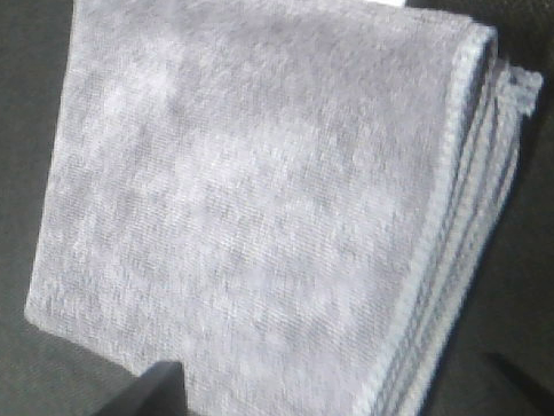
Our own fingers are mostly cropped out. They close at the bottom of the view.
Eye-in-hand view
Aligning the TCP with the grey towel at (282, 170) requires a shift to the left.
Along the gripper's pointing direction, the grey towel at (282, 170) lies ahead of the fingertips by 8.1 centimetres.
